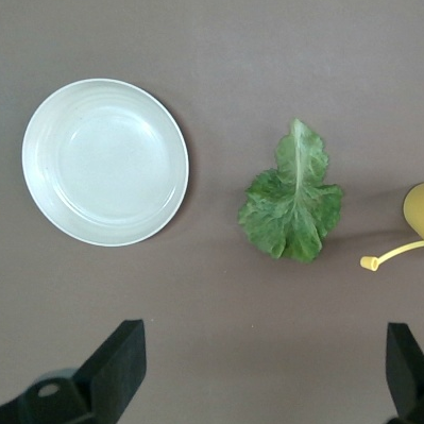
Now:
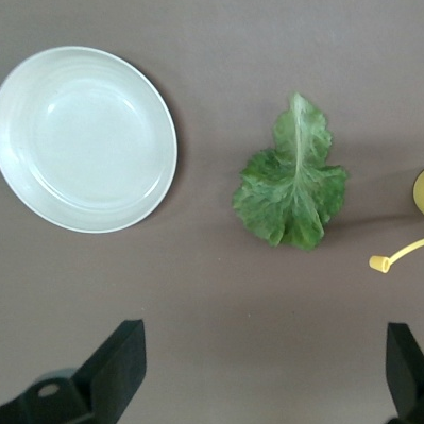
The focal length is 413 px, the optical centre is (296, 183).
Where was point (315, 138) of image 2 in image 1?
[313, 159]
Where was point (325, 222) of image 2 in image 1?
[323, 236]
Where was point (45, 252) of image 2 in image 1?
[63, 265]
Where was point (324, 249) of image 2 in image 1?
[322, 261]
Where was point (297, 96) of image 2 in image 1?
[296, 121]
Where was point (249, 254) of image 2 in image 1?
[252, 267]
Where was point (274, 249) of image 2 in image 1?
[276, 261]
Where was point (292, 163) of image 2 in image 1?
[293, 182]
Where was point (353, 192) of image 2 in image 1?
[348, 209]
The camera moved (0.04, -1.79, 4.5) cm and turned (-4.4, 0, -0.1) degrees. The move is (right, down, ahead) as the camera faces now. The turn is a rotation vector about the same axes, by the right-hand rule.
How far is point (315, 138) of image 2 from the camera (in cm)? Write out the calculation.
Match in image 1: (313, 159)
Lens distortion: small
With the camera's turn undone = (313, 159) rotated by (4.4, 0, 0.1) degrees = (313, 127)
Parallax in y = 127 − 138 = -11 px
Pixels from centre = 127 − 183 = -56 px
Depth = (focal length × move down − pixels from centre × move ahead) / parallax = (413 × (-1.79) − (-56) × 4.5) / (-11) = (-739.27 − (-252)) / (-11) = -487.27 / (-11) = 44.3 cm
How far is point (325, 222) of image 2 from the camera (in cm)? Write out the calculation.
Match in image 1: (323, 236)
Lens distortion: small
With the camera's turn undone = (323, 236) rotated by (4.4, 0, 0.1) degrees = (323, 204)
Parallax in y = 204 − 222 = -18 px
Pixels from centre = 204 − 183 = 21 px
Depth = (focal length × move down − pixels from centre × move ahead) / parallax = (413 × (-1.79) − 21 × 4.5) / (-18) = (-739.27 − 94.5) / (-18) = -833.77 / (-18) = 46.3 cm
